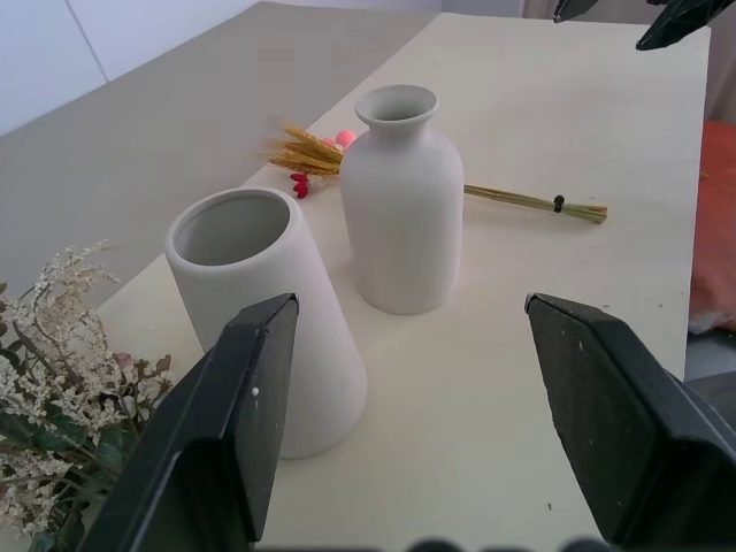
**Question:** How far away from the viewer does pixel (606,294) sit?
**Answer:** 31.2 cm

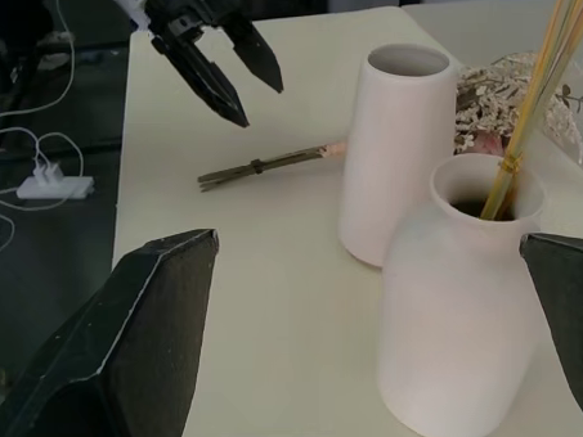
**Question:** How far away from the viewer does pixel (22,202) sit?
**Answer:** 155.5 cm

